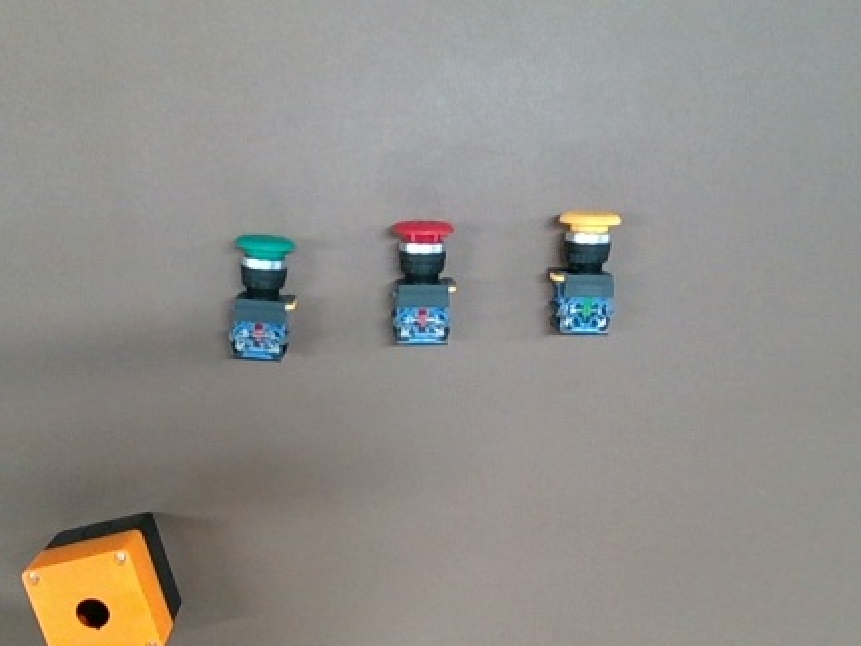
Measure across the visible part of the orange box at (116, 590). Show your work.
Physical span ≈ 8.9 cm
Opposite edges: (37, 617), (170, 573)
Span in the image = √((170 − 37)² + (617 − 573)²) = 140 px
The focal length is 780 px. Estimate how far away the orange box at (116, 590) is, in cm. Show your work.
Distance from the camera = focal length × physical span / span in the image = 780 × 8.9 / 140 = 49.6 cm
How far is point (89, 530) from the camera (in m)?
0.54
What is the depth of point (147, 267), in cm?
50.8
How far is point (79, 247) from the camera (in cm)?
50.3
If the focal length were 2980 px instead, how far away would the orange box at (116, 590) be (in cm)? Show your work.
Distance from the camera = focal length × physical span / span in the image = 2980 × 8.9 / 140 = 189.4 cm
